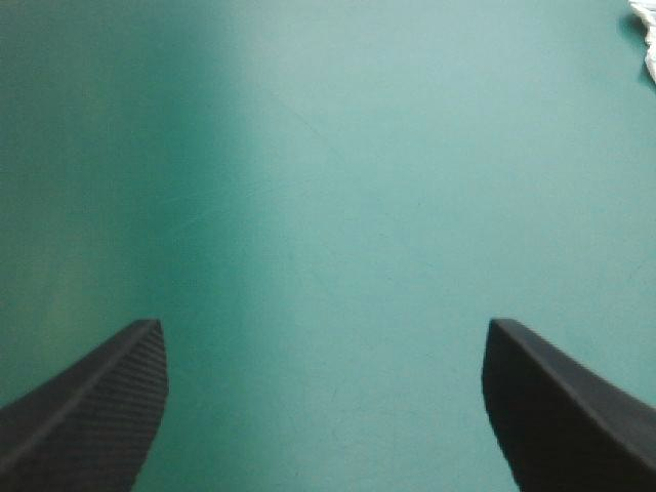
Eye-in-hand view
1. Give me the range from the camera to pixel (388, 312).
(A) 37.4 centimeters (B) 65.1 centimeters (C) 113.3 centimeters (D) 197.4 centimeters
(A) 37.4 centimeters
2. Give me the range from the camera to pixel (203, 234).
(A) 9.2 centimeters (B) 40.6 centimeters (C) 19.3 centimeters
(B) 40.6 centimeters
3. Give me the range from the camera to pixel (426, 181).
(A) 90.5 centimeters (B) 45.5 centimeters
(B) 45.5 centimeters
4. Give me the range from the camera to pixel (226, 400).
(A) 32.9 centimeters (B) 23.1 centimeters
(A) 32.9 centimeters
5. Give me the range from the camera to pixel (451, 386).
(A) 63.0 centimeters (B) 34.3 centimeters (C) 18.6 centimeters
(B) 34.3 centimeters
